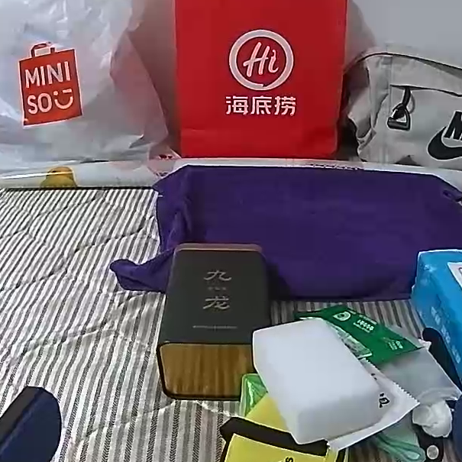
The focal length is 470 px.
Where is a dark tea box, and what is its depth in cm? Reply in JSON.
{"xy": [217, 300], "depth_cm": 34.3}
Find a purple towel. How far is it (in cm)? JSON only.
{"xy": [335, 234], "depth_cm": 53.1}
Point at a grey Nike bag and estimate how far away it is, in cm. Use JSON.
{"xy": [411, 107], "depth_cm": 62.1}
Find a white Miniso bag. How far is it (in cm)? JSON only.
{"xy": [68, 86], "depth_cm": 52.8}
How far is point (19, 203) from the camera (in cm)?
57.1
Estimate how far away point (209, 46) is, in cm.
57.6
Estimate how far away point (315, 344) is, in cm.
28.4
